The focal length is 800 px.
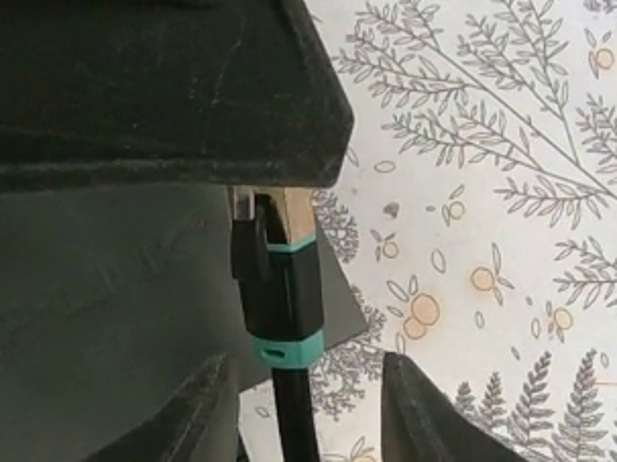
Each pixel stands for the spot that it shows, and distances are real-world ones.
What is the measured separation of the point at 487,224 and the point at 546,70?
0.206 feet

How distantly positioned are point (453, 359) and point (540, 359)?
33 millimetres

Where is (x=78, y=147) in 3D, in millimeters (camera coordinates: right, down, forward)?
(-27, -10, 95)

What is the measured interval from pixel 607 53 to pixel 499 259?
0.090 metres

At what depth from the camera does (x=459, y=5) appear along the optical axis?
29.6cm

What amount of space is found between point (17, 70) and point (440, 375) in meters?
0.220

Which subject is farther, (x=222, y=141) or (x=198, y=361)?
(x=198, y=361)

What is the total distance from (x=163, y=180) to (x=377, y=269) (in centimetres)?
18.3

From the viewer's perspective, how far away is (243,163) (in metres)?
0.112

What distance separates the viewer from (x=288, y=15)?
0.350 feet

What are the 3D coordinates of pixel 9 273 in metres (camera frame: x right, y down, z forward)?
(-0.090, 0.013, 0.241)

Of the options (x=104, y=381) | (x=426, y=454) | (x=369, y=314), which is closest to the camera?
(x=426, y=454)

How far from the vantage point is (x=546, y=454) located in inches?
11.21

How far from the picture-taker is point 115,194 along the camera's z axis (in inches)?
9.74

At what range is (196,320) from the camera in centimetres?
24.7

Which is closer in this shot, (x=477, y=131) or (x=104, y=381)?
(x=104, y=381)

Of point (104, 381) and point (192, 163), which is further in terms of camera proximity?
point (104, 381)

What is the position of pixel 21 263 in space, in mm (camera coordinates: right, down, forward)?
(-87, 10, 241)

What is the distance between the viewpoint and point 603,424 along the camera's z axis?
0.948 feet

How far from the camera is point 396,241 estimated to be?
0.284 m

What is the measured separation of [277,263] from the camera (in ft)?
0.421

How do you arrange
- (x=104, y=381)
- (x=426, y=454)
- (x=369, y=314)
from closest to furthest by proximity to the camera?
1. (x=426, y=454)
2. (x=104, y=381)
3. (x=369, y=314)

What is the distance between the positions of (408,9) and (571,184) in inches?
3.45
